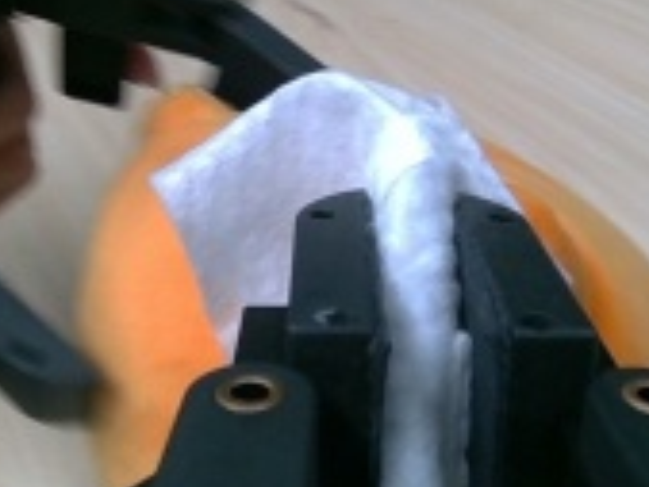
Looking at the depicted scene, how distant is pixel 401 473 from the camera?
0.083 m

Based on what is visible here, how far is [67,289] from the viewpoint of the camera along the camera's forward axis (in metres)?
0.314

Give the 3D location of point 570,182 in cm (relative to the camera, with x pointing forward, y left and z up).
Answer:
(29.9, -8.8, 2.2)

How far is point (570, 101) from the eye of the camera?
33.0cm

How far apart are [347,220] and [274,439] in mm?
37

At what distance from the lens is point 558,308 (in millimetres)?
78

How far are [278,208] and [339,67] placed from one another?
0.875 feet

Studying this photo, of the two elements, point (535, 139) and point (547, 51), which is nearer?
point (535, 139)

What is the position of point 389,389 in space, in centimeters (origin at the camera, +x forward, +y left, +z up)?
(8.7, -0.7, -1.5)

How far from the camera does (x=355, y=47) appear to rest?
1.263ft

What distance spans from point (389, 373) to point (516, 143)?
245 millimetres

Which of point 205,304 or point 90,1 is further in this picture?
point 90,1

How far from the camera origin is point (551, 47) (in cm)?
35.6

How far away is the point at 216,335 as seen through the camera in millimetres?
118

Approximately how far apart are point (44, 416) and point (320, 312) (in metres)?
0.077

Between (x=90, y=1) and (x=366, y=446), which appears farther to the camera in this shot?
(x=90, y=1)

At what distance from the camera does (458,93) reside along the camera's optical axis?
346mm

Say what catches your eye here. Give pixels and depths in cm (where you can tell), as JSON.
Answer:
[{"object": "folded white wipe", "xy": [355, 151], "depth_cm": 12.3}, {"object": "fruit", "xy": [144, 274]}]
